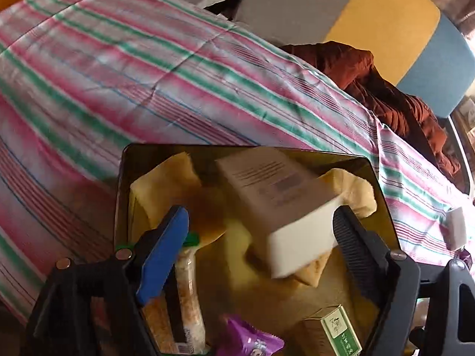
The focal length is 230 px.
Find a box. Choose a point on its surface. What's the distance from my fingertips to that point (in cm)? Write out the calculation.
Where the fingertips would meet: pixel (259, 204), depth ≈ 13.1 cm
Box: pixel (287, 213), depth ≈ 15.6 cm
Forward = object depth − fingertip depth = 15.6 − 13.1 = 2.5 cm
Right of the fingertips ≈ 1.9 cm
Down from the fingertips ≈ 1.3 cm
Total distance = √(forward² + right² + down²) = √(2.5² + 1.9² + 1.3²) = 3.4 cm
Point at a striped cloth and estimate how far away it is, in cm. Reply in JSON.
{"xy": [77, 73], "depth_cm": 23.1}
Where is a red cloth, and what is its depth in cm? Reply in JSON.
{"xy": [349, 66], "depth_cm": 51.6}
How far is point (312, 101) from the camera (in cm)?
37.6
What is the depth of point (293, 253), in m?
0.15
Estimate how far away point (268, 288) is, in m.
0.19
